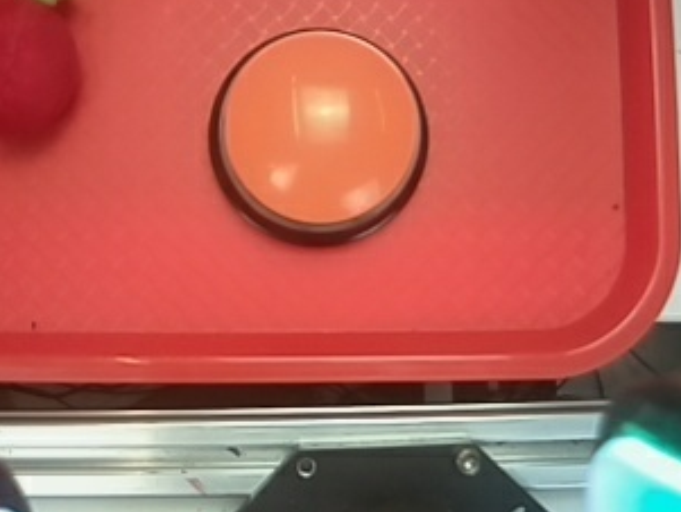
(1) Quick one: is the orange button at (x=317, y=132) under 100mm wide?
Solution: yes
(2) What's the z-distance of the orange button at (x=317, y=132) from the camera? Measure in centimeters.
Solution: 27.5
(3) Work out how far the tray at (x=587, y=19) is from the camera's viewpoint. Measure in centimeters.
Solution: 31.9
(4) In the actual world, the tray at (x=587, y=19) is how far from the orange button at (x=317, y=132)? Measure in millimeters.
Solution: 136
